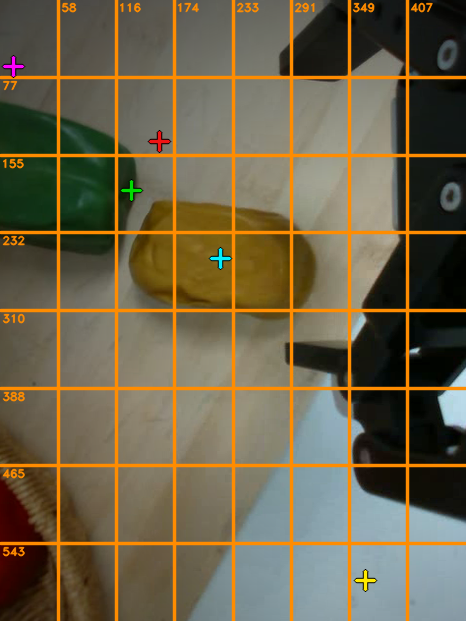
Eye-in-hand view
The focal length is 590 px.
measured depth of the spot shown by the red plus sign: 330 millimetres
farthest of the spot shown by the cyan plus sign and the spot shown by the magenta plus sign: The spot shown by the magenta plus sign
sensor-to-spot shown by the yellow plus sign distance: 311 millimetres
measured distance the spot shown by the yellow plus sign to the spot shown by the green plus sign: 239 millimetres
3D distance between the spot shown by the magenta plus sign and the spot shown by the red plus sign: 97 millimetres
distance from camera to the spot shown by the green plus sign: 319 millimetres
